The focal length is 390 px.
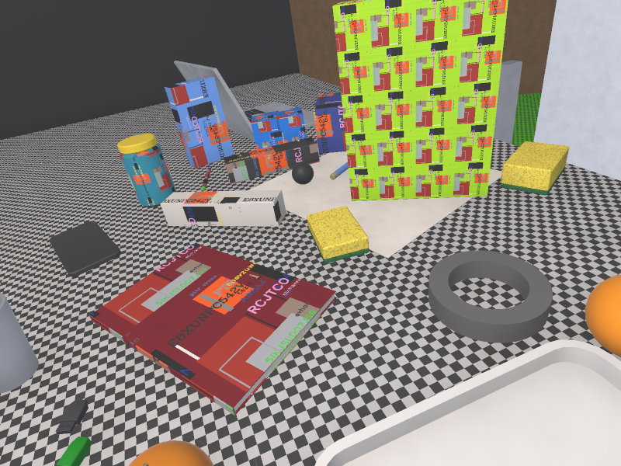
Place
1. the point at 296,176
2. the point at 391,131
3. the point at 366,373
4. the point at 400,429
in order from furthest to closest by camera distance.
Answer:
1. the point at 296,176
2. the point at 391,131
3. the point at 366,373
4. the point at 400,429

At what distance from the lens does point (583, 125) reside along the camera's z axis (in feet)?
6.57

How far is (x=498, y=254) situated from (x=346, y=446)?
0.894 feet

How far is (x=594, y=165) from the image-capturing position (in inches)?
79.34

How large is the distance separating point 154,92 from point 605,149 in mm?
2093

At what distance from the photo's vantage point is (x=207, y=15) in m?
1.46

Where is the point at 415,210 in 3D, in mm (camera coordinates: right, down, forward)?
(157, -34, 588)

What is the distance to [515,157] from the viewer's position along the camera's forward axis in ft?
1.98

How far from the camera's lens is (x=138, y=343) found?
419 millimetres

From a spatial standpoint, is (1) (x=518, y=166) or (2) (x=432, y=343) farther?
(1) (x=518, y=166)

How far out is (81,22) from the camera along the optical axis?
1335 millimetres

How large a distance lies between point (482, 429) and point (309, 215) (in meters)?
0.35

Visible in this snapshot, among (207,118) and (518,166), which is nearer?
(518,166)

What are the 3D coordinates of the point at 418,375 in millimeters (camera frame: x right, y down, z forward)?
(96, 126, 350)

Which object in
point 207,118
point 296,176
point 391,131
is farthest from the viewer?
point 207,118

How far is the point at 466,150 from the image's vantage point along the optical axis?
56.1cm

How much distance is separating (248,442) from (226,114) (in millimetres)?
847

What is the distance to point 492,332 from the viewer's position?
36.2cm

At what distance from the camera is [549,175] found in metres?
0.56

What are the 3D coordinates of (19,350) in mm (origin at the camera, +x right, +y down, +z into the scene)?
(-294, 119, 398)

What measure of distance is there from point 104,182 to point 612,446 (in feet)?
3.09

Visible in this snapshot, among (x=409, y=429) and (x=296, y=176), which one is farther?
(x=296, y=176)

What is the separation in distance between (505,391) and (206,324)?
11.59 inches
